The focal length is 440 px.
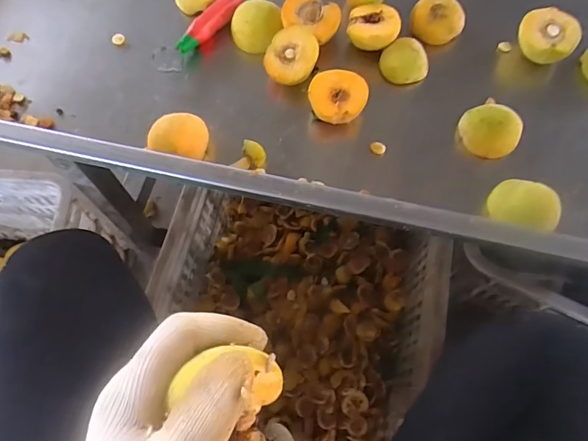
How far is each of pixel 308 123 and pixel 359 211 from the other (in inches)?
5.61

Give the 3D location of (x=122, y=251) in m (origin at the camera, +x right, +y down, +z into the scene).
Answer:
(-0.331, 0.061, 0.850)

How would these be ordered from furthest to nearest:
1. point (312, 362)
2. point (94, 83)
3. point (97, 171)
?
point (312, 362) > point (97, 171) > point (94, 83)

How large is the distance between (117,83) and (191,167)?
190mm

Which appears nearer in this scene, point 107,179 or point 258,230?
point 107,179

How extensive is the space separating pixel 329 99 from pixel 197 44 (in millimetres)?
182

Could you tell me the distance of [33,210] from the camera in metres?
0.71

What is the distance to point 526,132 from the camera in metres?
0.48

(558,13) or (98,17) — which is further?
(98,17)

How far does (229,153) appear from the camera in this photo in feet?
1.57

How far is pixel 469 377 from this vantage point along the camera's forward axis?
1.150ft

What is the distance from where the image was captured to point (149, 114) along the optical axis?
499 millimetres

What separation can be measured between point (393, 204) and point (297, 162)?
0.410 feet

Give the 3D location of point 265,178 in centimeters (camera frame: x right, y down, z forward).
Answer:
(-2.6, -3.8, 40.1)

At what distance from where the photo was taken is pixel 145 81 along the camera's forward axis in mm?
516

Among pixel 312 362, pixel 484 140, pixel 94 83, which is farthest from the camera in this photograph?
pixel 312 362

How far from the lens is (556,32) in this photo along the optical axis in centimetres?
47.3

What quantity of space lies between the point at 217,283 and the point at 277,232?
0.13m

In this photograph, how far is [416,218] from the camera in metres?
0.39

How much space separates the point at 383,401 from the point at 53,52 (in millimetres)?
661

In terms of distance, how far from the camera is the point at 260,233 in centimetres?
76.5

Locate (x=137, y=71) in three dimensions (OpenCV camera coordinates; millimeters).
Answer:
(-185, -176, 522)

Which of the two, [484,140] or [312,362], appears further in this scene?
[312,362]
